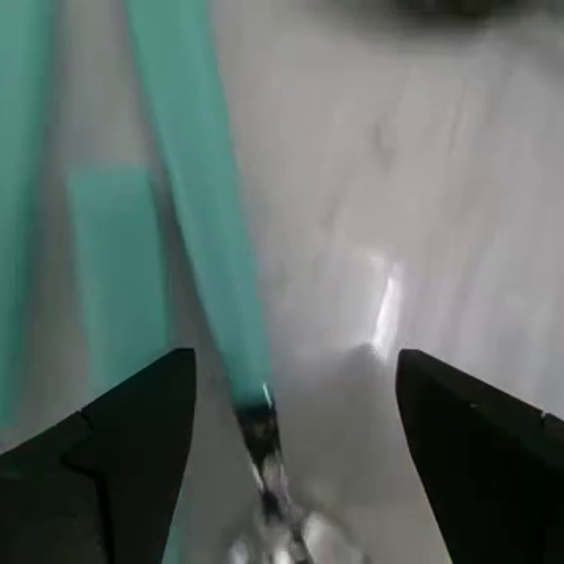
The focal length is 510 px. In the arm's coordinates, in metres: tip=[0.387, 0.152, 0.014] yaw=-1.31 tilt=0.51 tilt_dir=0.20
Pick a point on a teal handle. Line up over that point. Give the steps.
Teal handle: at (199, 206)
Where the gripper would land: (292, 369)
Error right in the image ≈ -0.022 m
Error up in the image ≈ 0.037 m
Image right, in the arm's axes = (cos(yaw), sin(yaw)) = (cos(-1.31), sin(-1.31)) = (0.258, -0.966)
Image up, in the arm's axes = (-sin(yaw), cos(yaw)) = (0.966, 0.258)
Move = error right × image right + error up × image up = -0.022 × (0.258, -0.966) + 0.037 × (0.966, 0.258) = (0.030, 0.031) m
New position = tip + move = (0.387, 0.152) + (0.030, 0.031) = (0.417, 0.183) m
Distance to move = √(0.030² + 0.031²) = 0.043 m
Lined up to begin with (within 0.02 m)? 0.043 ≥ 0.02, so no
